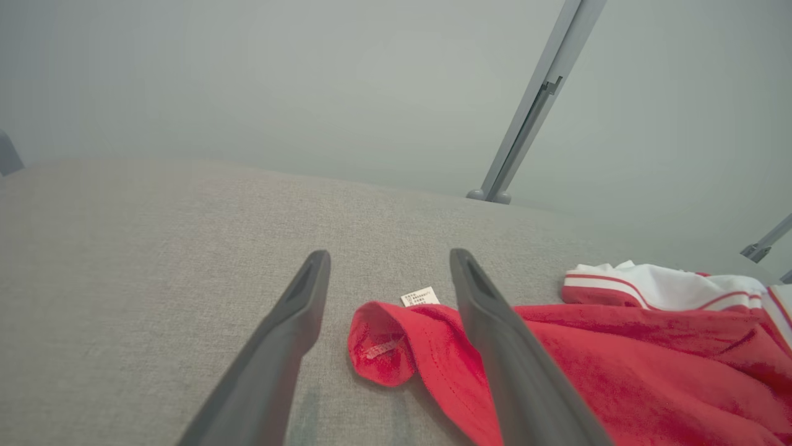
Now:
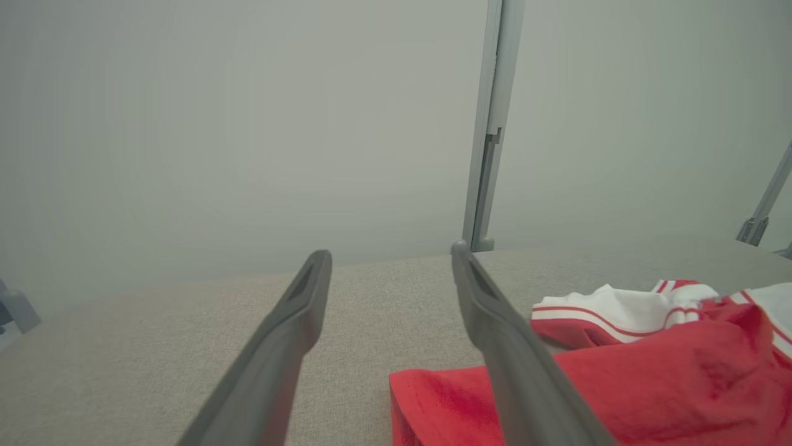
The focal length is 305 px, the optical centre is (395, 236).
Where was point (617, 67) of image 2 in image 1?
[701, 46]
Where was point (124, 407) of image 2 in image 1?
[123, 273]
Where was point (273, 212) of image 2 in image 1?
[293, 108]
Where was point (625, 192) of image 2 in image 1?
[653, 184]
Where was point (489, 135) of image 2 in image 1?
[546, 83]
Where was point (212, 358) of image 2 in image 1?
[224, 243]
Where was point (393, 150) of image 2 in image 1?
[440, 71]
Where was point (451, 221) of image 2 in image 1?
[475, 168]
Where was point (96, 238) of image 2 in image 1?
[93, 90]
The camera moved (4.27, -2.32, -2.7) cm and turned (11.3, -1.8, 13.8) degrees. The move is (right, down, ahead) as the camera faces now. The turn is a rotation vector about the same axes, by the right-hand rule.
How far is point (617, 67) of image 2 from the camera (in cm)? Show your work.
Same point in image 1: (701, 46)
Lens distortion: too large to triangulate
Depth by eye ≈ 64.3 cm
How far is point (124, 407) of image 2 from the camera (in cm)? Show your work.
Same point in image 1: (123, 273)
Lens distortion: too large to triangulate
Depth by eye ≈ 21.5 cm
